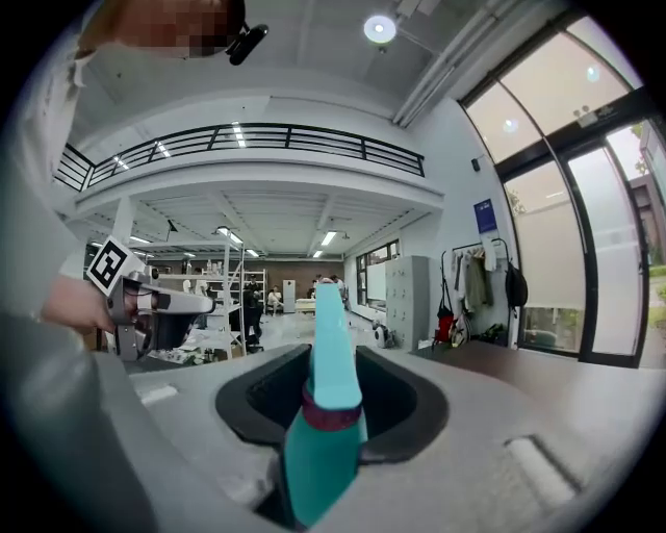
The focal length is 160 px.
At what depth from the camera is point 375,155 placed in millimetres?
2351

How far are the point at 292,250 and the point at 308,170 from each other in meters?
3.922

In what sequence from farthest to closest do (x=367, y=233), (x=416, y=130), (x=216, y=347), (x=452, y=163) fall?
1. (x=367, y=233)
2. (x=416, y=130)
3. (x=452, y=163)
4. (x=216, y=347)

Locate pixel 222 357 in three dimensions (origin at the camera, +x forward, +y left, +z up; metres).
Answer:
(1.737, 1.585, -1.261)

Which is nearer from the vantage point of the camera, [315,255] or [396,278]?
[396,278]

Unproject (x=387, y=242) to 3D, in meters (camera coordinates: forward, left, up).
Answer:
(4.227, -1.436, 0.699)

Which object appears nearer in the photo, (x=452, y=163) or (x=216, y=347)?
(x=216, y=347)

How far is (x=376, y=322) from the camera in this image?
13.293 feet

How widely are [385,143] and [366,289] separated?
4400mm

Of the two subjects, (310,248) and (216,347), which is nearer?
(216,347)

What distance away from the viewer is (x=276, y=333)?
387.7cm

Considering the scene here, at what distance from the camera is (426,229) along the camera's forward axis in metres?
2.771

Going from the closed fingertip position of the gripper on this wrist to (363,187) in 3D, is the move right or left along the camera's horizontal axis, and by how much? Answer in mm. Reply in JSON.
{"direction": "right", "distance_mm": 384}

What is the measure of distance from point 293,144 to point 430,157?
8.319 ft

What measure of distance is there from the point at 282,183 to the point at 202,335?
8.167 feet

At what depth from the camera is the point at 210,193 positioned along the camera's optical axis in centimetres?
196.6

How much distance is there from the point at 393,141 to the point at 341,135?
120.3 centimetres

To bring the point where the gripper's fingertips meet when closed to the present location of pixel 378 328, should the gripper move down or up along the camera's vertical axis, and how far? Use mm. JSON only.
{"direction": "down", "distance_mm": 1204}

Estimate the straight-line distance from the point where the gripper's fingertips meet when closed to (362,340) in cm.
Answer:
367.6

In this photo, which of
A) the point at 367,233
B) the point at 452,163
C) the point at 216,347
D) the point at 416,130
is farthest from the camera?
the point at 367,233

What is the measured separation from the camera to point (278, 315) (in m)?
5.676

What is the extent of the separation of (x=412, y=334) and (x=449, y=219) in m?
2.091

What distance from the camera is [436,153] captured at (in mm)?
2279

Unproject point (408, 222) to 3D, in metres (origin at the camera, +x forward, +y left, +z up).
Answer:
(3.166, -1.568, 0.973)

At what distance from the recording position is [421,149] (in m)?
2.604

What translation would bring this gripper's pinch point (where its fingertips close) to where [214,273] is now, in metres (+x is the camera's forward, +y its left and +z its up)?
(1.652, 1.569, -0.026)

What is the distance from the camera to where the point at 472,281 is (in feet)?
4.901
